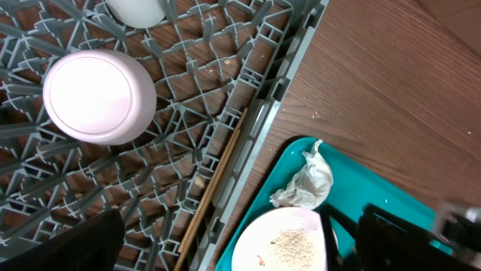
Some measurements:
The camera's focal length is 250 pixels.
What is the full left/right, up/down, forward/back move of the jaws toward the white cup at (99,89)? [centimetres] Roughly is fine. Digits only. Use signs: + is right and down and forward. Answer: -15, +0, +18
How big is the sideways gap from the hand to the teal tray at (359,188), and which way? [centimetres] Roughly is fine. Digits only. Positive means right. Answer: +21
How far are the gripper fingertips from the wooden chopstick at (207,196)? [centimetres] Roughly is fine. Digits only. Answer: 29
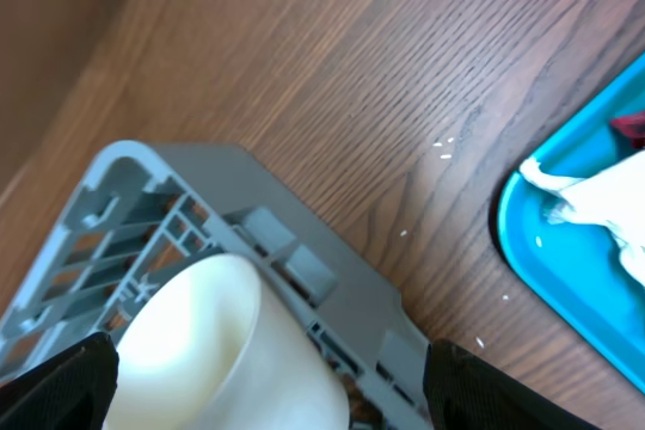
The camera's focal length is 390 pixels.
How big is the sideways gap from the hand to the grey dish rack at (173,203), and which way? [centimetres] Roughly is fine. Digits only. Use signs: + is right. Answer: -7
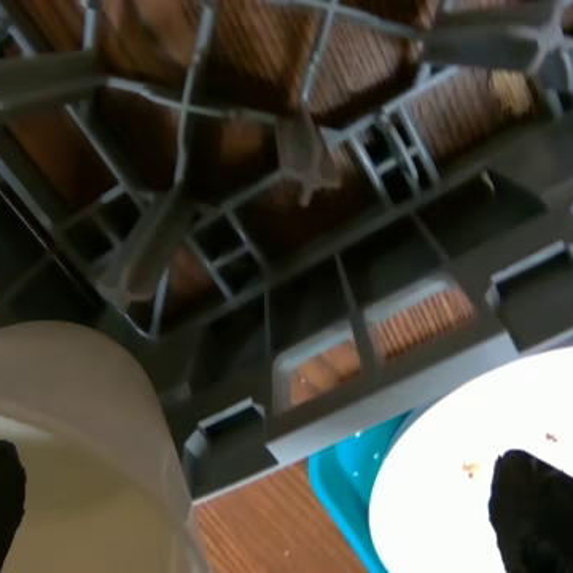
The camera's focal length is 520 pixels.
How big is the sideways gap from the hand to the grey dish rack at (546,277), and which way? [centimetres] Roughly is fine. Digits only. Count right as positive. Answer: +8
